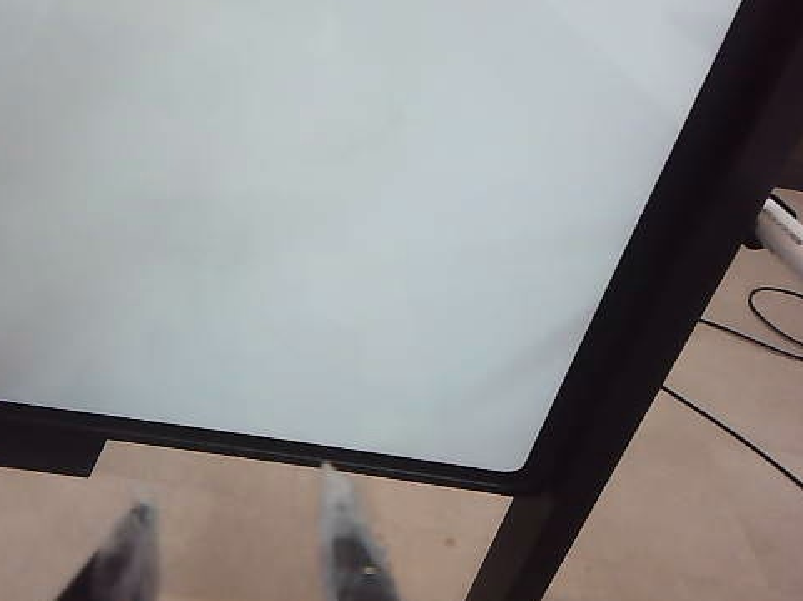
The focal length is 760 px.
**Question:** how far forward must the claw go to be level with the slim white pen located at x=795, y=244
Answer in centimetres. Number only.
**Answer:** 17.3

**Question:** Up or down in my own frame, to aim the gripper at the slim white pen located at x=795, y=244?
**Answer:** down

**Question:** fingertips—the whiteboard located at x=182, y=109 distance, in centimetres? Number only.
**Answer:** 21.2

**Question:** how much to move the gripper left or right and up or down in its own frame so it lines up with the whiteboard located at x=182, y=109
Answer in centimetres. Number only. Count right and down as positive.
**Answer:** (-4.4, +3.2)

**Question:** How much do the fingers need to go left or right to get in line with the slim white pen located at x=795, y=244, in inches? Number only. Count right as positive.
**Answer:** +7.1

